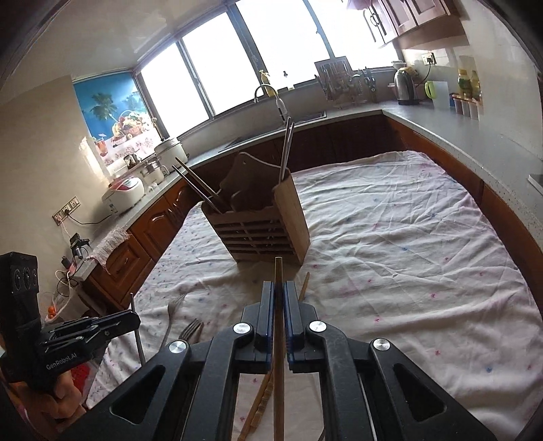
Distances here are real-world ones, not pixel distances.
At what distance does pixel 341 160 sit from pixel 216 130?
1292 mm

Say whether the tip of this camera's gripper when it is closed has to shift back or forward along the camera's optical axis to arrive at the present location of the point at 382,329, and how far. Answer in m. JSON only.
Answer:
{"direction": "forward", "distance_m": 0.074}

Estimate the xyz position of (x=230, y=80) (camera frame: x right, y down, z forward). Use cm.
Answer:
(-44.6, -149.5, 162.0)

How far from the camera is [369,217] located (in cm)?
36.6

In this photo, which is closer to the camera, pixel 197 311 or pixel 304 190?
pixel 197 311

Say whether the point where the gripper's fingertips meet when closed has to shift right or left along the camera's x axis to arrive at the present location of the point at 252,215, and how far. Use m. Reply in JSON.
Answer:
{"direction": "left", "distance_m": 0.036}

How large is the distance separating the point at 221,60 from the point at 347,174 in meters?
1.95

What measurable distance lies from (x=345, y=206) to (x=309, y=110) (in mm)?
1464

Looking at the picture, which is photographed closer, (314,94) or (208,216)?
(208,216)

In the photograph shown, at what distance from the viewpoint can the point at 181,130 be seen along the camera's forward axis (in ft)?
6.64

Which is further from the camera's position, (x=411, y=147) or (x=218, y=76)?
(x=218, y=76)

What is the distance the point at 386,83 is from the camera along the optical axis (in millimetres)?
1151

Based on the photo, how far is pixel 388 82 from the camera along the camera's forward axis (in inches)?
45.02

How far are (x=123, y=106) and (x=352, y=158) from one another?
7.456 ft

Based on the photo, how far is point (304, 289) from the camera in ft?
0.97

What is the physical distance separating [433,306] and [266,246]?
0.27 meters

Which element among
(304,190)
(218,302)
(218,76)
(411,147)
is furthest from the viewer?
(218,76)

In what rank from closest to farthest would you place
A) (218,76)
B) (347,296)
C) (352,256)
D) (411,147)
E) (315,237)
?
(347,296)
(352,256)
(315,237)
(411,147)
(218,76)

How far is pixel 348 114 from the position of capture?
1.03 m

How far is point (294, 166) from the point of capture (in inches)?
52.10

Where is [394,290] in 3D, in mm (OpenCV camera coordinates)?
(155, 76, 236)

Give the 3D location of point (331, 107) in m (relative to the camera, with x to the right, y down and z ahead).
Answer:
(0.438, -0.989, 1.390)

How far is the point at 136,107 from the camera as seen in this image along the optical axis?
64.28 inches

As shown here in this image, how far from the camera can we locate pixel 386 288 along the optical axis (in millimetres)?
244

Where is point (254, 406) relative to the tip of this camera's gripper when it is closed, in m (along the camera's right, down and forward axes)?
(-0.025, 0.161, 0.047)

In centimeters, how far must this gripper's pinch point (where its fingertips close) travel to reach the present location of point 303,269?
20.8

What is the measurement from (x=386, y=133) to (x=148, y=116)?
7.861 feet
